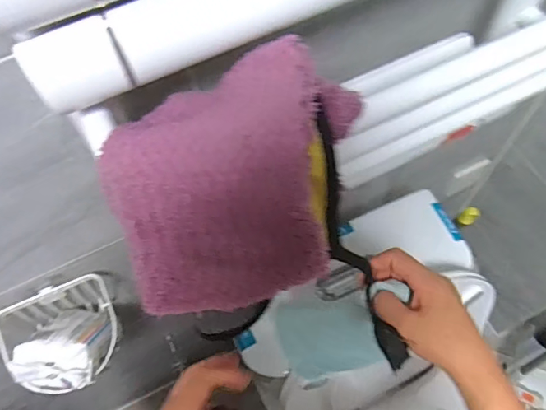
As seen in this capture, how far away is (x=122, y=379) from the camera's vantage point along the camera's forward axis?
45.06 inches

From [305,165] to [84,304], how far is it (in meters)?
0.556

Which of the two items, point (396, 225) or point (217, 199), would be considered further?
point (396, 225)

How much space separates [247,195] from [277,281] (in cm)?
5.7

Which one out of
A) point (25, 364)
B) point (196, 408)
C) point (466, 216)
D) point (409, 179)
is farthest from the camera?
point (409, 179)

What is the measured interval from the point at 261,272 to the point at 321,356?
12.74 inches

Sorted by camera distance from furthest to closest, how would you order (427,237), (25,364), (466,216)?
(466,216) > (427,237) > (25,364)

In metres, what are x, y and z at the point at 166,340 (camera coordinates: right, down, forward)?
(-0.276, 0.350, 1.233)

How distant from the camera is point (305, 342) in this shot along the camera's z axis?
0.555 meters

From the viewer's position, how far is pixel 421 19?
0.536 metres

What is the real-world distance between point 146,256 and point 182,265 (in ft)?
0.066

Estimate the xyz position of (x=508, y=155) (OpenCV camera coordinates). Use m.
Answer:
(0.498, -0.105, 1.022)

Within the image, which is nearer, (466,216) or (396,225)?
(396,225)

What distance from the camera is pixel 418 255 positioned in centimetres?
71.2

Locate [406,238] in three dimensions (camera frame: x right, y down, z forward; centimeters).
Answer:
(20.0, 5.0, 72.2)

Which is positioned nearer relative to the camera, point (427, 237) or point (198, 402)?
point (198, 402)

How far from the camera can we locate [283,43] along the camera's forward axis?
0.277 meters

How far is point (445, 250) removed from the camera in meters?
0.710

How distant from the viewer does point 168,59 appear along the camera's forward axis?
0.898 ft

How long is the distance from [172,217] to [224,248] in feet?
0.109

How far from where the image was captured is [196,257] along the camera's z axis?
0.263 meters

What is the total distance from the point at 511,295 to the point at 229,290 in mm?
1288

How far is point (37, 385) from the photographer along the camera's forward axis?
55.8cm
